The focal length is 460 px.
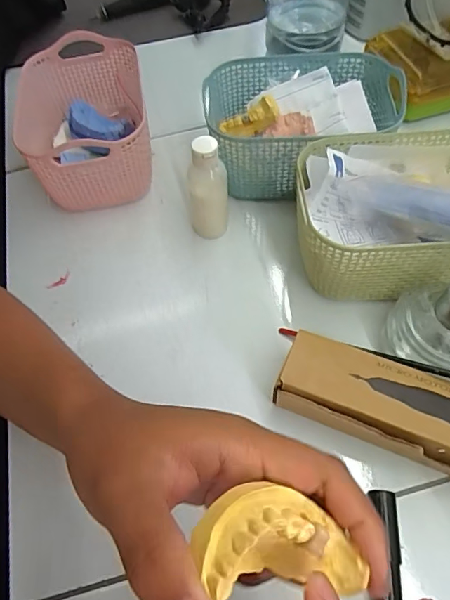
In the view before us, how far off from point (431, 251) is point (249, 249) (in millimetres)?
160

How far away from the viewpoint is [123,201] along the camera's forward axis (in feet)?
1.506

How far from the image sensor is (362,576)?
0.175m

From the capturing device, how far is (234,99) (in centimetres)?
46.7

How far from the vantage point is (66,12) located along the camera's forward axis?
64.9 cm

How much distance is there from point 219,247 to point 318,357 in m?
0.159

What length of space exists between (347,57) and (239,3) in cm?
28.2

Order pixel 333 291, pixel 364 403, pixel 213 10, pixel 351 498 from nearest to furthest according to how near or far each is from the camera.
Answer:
pixel 351 498 < pixel 364 403 < pixel 333 291 < pixel 213 10

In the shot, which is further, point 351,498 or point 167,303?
point 167,303

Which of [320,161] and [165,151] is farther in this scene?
[165,151]

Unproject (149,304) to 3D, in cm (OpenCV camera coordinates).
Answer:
(-6.8, 0.3, 41.4)

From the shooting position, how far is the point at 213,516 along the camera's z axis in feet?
0.547

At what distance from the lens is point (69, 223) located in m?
0.453

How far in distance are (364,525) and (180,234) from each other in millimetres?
319

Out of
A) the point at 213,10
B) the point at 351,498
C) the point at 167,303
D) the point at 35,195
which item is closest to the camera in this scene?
the point at 351,498

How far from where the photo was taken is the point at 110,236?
442 mm

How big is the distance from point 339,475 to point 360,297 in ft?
0.693

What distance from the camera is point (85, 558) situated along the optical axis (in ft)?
1.066

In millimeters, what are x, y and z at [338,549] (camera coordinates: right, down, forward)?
(44, 97, 185)

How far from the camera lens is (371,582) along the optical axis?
174 millimetres

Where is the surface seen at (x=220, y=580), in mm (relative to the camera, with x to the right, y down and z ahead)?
(-2, 87, 148)

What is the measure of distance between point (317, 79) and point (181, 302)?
0.250 m

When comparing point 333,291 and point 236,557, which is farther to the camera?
point 333,291
